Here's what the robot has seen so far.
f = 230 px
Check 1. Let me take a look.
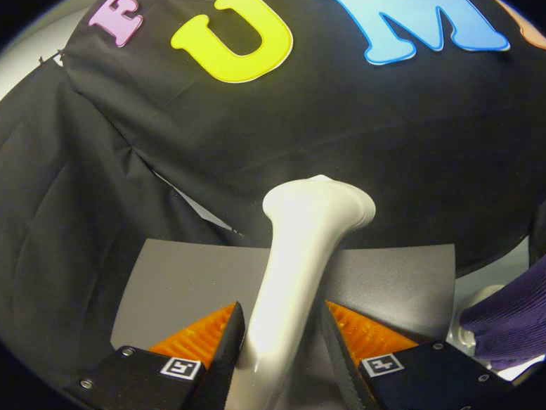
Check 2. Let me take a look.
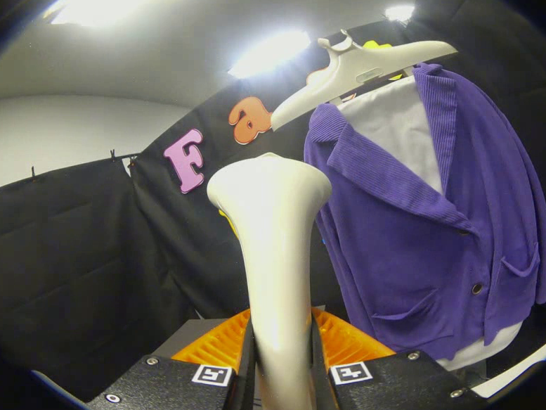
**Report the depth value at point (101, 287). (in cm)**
79.9

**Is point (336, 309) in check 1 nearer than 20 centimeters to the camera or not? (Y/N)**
Y

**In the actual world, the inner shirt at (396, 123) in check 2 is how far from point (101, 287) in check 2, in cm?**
126.6

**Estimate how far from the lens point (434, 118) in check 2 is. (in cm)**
23.2

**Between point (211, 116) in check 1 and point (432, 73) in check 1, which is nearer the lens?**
point (432, 73) in check 1

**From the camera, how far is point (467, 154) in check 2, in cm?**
22.1

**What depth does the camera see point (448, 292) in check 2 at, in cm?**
26.2

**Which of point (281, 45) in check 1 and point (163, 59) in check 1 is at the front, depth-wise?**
point (281, 45) in check 1

